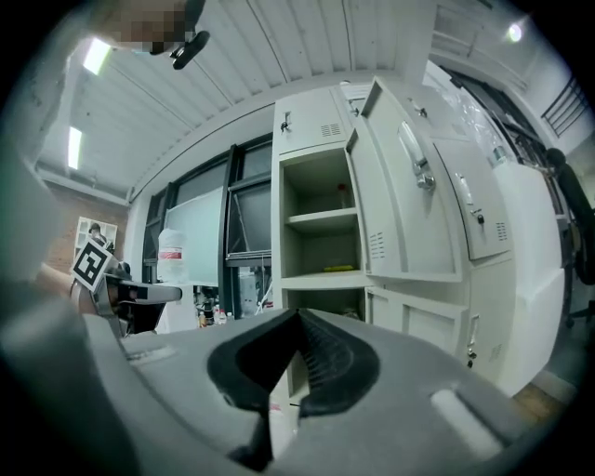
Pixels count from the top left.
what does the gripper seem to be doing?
it looks like it's working at an open locker, maybe opening or closing a door or handling something inside.
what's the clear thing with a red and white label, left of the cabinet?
a large water bottle
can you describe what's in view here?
it's a fisheye view of a room with a pale metal locker cabinet, and one of its doors is hanging open to show shelves that are mostly empty. a gripper with dark jaws fills the bottom of the picture, and there's a big water bottle and dark-framed windows off to the left. the ceiling is white and ridged, with bright lights on it.
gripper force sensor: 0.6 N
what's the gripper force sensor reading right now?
the gripper force sensor reads 0.6 N.
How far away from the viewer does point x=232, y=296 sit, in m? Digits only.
1.406
